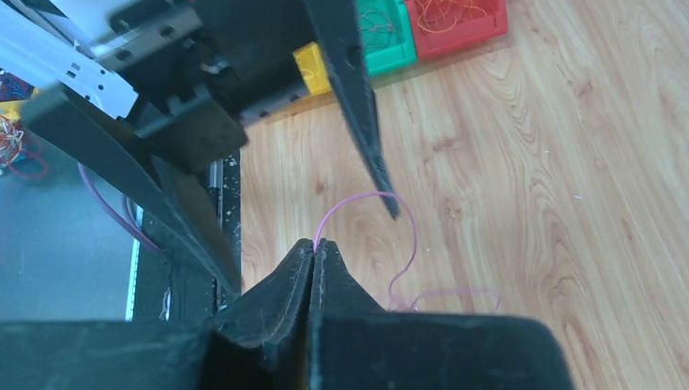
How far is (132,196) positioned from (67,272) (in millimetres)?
514

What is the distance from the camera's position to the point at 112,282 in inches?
21.44

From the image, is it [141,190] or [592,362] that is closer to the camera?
[141,190]

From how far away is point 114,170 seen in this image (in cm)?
16.9

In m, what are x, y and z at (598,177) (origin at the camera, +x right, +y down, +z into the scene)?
(0.285, -0.019, 0.462)

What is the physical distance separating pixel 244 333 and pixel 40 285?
674 millimetres

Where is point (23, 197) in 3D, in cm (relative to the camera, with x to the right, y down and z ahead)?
(-54.4, 0.4, 65.3)

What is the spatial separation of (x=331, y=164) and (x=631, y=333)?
37.6 centimetres

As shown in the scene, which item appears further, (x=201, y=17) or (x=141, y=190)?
(x=141, y=190)

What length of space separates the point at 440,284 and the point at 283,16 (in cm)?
35.8

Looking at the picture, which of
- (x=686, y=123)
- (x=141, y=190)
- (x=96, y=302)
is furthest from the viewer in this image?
(x=96, y=302)

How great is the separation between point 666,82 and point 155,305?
687mm

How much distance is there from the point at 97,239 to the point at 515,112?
612 millimetres

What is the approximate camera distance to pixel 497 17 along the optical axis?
52.4 centimetres

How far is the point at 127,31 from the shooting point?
15.7 centimetres

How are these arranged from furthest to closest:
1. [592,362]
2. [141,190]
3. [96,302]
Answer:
1. [96,302]
2. [592,362]
3. [141,190]

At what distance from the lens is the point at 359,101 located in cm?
18.0

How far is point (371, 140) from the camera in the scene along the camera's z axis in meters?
0.186

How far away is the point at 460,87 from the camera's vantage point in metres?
0.550

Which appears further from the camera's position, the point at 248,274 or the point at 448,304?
the point at 248,274

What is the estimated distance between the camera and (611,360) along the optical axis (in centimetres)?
38.9

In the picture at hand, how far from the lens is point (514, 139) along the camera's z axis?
0.502m

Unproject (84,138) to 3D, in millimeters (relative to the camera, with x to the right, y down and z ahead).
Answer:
(-104, -23, 156)
